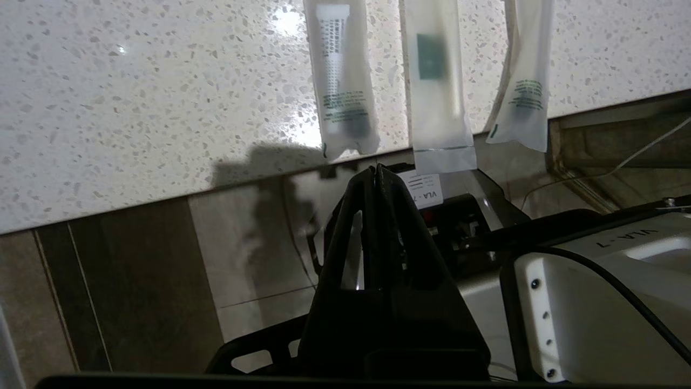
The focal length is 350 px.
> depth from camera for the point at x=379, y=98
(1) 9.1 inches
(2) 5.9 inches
(1) 9.1 inches
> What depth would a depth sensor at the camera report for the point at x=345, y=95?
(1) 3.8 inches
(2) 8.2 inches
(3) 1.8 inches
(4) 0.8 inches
(2) 8.2 inches
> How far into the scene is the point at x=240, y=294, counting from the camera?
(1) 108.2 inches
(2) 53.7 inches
(2) 53.7 inches
